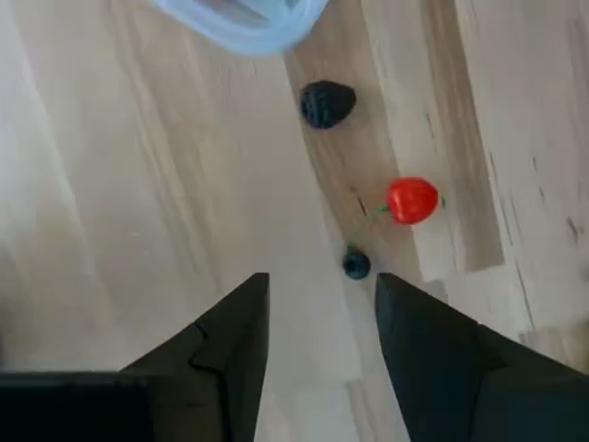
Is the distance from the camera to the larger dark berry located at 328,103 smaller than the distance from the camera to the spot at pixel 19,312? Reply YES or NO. YES
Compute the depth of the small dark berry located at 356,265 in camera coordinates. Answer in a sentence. The distance between the lens and the small dark berry located at 356,265 is 20.8 cm.
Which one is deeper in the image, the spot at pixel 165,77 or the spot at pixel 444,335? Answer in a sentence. Of the two, the spot at pixel 444,335 and the spot at pixel 165,77, the farther is the spot at pixel 165,77.
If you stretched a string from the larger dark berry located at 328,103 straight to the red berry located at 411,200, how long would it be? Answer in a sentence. The larger dark berry located at 328,103 and the red berry located at 411,200 sit about 6.1 cm from each other.
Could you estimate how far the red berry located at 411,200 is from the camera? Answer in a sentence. The red berry located at 411,200 has a depth from the camera of 19.2 cm.
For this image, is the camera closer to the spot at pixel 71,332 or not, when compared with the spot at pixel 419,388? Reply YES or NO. NO
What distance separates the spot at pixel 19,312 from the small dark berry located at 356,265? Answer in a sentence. The distance separating the spot at pixel 19,312 and the small dark berry located at 356,265 is roughly 20.5 cm.
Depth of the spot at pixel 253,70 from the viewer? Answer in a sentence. The camera depth at the spot at pixel 253,70 is 20.6 cm.
